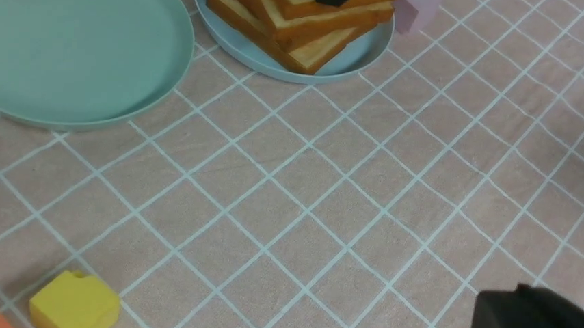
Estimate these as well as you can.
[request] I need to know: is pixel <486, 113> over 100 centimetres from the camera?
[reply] No.
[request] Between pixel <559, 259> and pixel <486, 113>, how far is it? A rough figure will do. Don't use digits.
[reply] Fifteen centimetres.
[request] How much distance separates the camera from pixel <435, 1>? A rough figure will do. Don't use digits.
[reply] Sixty-two centimetres.
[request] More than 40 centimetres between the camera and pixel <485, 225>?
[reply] Yes.
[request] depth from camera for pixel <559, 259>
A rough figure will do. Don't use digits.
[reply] Fifty-two centimetres.
